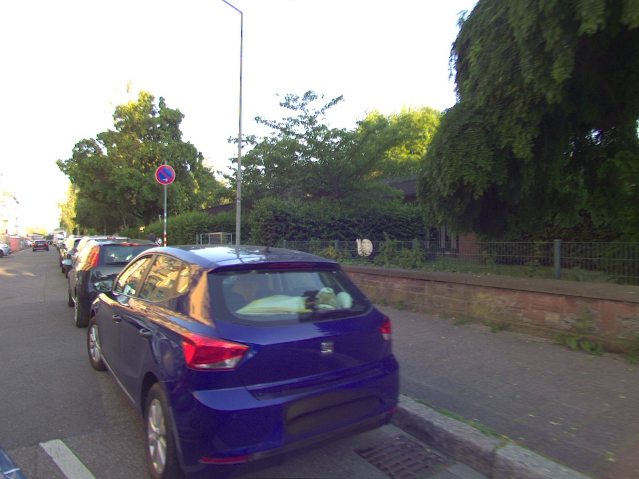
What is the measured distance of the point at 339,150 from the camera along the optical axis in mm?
13490

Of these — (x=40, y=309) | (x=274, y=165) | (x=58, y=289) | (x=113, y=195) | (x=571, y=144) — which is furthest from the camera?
(x=113, y=195)

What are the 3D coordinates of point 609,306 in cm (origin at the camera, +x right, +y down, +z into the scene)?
(320, 72, 462)

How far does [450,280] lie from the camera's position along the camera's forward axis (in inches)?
248

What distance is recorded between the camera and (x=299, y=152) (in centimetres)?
1384

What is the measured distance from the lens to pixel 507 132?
5492 mm

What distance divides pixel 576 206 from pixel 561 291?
569 centimetres

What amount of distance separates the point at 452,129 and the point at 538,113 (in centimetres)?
103

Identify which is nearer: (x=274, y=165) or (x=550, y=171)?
(x=550, y=171)

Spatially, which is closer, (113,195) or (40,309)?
(40,309)

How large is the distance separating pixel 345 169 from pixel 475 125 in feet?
27.3

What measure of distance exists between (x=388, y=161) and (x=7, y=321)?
14.0m

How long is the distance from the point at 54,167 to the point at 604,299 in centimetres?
3626

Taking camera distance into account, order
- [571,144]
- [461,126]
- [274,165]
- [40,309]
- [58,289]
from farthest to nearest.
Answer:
[274,165], [58,289], [40,309], [571,144], [461,126]

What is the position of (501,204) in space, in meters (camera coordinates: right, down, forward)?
(4.34, -0.81, 9.82)

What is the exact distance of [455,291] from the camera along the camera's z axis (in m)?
6.20

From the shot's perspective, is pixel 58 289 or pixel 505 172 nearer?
pixel 505 172

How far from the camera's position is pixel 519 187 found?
22.5 ft

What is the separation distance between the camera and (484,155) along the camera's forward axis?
552cm

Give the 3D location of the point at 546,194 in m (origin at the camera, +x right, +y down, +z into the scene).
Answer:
(4.23, -0.82, 7.74)

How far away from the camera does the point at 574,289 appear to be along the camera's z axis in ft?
16.0

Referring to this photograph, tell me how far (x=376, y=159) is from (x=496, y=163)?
347 inches

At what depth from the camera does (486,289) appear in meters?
5.77
